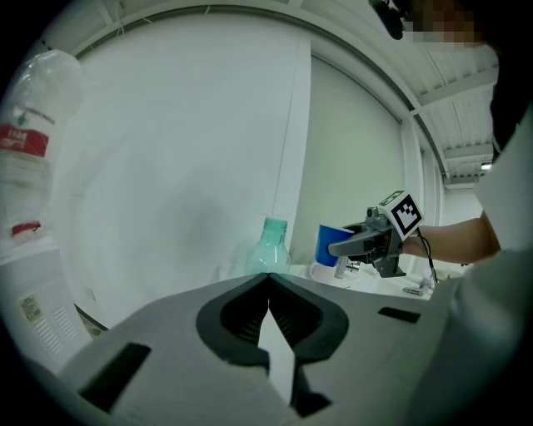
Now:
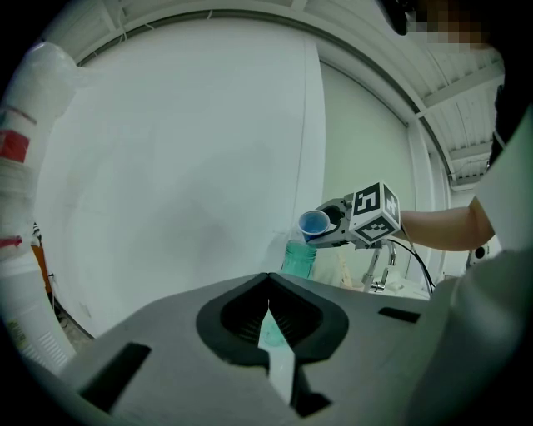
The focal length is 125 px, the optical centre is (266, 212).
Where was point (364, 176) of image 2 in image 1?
[352, 171]
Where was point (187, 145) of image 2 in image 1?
[188, 142]
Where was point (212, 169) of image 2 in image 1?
[209, 162]
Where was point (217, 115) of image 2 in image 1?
[213, 116]
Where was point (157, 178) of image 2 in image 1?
[163, 169]
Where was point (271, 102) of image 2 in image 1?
[260, 104]
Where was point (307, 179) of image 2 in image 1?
[288, 171]
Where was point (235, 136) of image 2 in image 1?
[228, 135]
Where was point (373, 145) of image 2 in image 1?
[361, 141]
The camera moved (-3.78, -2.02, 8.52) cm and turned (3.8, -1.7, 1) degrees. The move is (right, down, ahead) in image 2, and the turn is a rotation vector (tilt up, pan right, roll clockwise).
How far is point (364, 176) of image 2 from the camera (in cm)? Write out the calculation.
In image 1: (352, 171)
Lens distortion: too large to triangulate
Estimated depth ≈ 64.7 cm
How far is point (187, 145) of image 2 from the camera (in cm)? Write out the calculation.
In image 1: (188, 142)
Lens distortion: too large to triangulate
Estimated depth ≈ 31.9 cm
